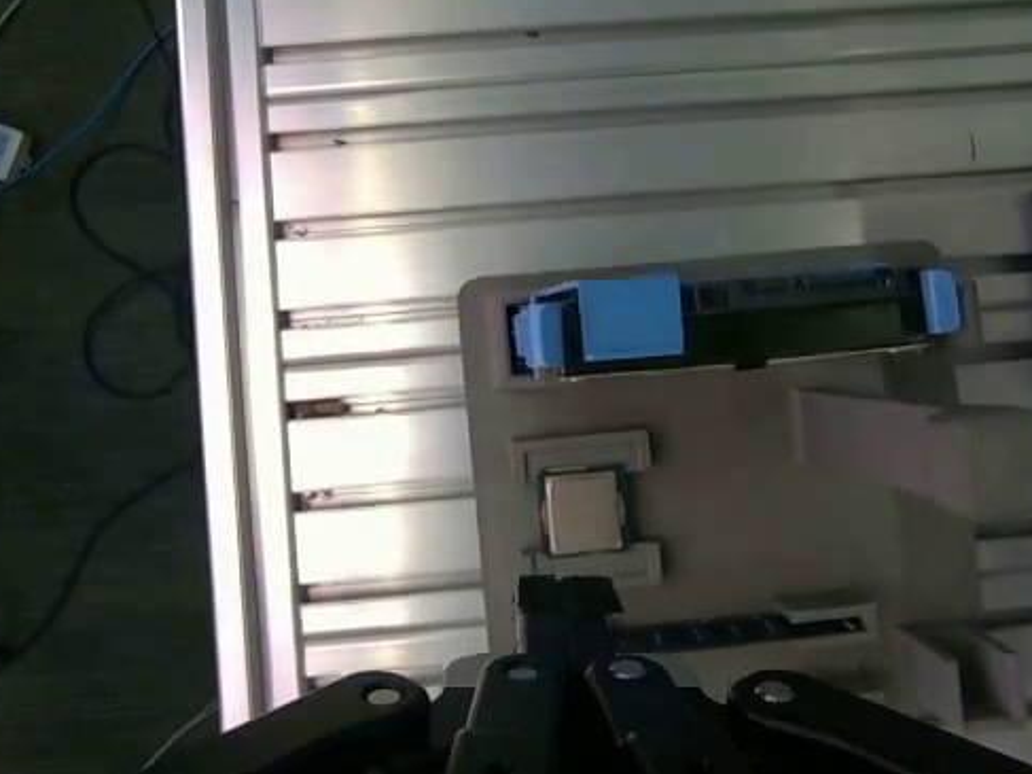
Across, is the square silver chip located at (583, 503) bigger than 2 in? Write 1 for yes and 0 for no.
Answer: 0
